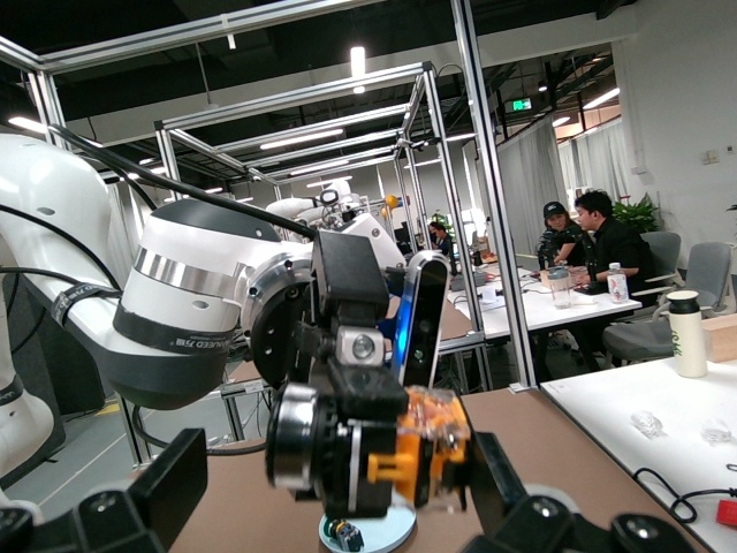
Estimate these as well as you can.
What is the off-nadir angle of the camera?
about 85 deg
